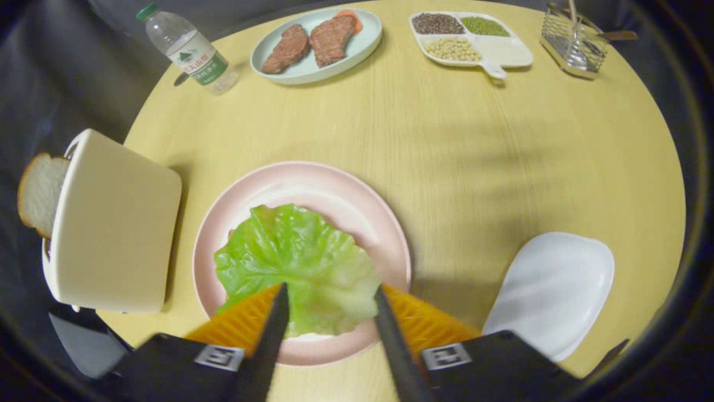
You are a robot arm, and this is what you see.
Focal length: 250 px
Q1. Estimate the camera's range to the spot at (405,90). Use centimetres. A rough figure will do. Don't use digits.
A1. Twenty-eight centimetres

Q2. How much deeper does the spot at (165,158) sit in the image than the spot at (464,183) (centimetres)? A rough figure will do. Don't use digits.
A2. Eleven centimetres

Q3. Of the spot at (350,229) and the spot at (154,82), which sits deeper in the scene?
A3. The spot at (154,82)

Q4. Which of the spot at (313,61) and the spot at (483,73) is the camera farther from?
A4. The spot at (313,61)

